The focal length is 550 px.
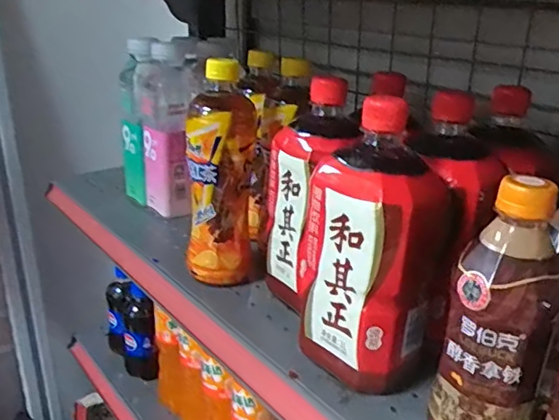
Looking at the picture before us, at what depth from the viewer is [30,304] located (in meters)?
1.153

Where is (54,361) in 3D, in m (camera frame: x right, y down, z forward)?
(-0.467, 0.315, 1.134)

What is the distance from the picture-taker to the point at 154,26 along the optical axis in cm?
104.0

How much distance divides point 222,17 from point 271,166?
0.566 m

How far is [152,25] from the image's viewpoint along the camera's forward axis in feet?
3.387

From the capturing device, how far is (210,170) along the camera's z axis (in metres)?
0.508

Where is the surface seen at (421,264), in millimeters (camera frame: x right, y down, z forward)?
(99, 38, 381)

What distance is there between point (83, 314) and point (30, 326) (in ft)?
0.366

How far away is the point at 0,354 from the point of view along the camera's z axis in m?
1.089

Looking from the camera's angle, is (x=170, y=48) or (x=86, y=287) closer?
(x=170, y=48)

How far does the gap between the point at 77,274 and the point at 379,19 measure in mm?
864

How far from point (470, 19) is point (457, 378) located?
0.378 metres

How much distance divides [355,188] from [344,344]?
0.120 m

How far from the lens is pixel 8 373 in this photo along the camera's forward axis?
1101 mm

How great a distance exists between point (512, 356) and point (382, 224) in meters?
0.109

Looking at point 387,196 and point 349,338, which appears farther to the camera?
point 349,338

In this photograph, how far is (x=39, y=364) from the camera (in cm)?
111.9

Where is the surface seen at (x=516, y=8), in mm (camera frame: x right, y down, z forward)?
(225, -191, 517)

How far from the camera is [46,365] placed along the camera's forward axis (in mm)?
1126

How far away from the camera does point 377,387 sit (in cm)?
40.7

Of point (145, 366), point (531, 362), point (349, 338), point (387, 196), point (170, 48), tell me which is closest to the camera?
point (531, 362)

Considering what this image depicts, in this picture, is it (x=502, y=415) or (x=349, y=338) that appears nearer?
(x=502, y=415)

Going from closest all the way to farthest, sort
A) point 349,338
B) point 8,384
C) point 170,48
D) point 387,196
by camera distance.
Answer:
point 387,196, point 349,338, point 170,48, point 8,384
